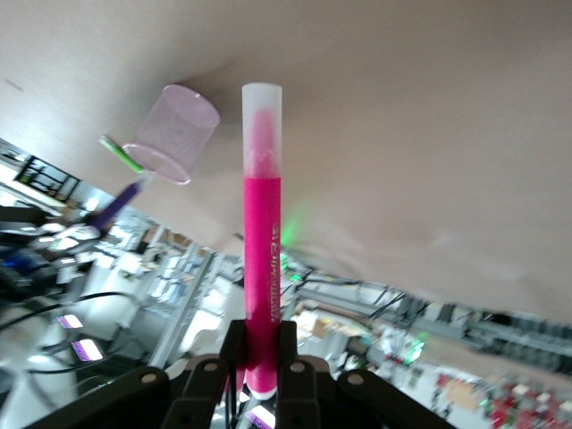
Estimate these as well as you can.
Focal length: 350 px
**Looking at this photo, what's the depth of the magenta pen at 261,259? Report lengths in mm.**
136 mm from the camera.

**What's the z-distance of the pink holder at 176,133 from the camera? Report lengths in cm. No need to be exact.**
42 cm or so.

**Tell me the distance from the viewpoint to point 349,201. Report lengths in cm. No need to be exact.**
It's 54 cm away.

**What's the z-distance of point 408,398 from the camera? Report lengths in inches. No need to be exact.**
It's 4 in away.

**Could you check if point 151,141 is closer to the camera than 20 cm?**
No

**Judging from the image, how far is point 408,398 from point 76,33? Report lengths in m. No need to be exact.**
Roughly 0.51 m in a straight line.

